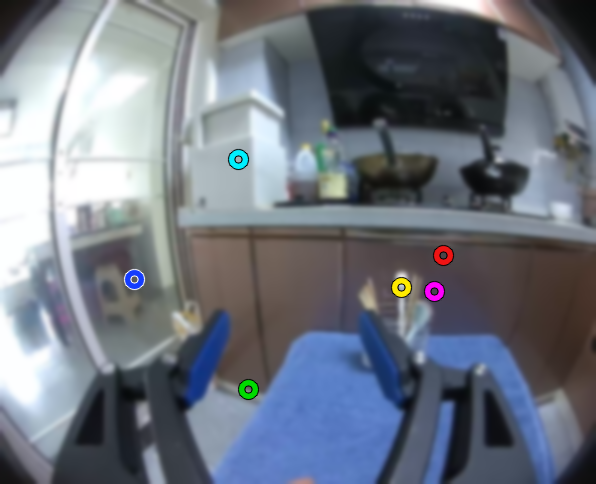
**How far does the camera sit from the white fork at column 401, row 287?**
18.2 in

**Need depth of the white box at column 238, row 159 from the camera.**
23.9 in

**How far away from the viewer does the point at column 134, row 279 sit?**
30.2 in

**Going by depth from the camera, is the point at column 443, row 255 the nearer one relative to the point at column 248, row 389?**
yes

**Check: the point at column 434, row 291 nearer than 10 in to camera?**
no

